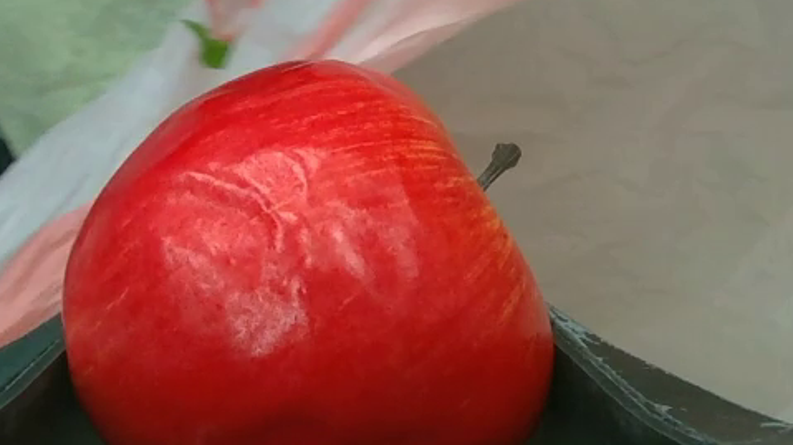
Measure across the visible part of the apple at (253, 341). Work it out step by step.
Physical size ≈ 6.2 cm
Opposite edges: (99, 432), (489, 203)
Size in pixels = √((489 - 99)² + (432 - 203)²) = 452 px
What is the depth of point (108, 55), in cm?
44.5
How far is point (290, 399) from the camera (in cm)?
8.6
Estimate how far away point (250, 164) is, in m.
0.09
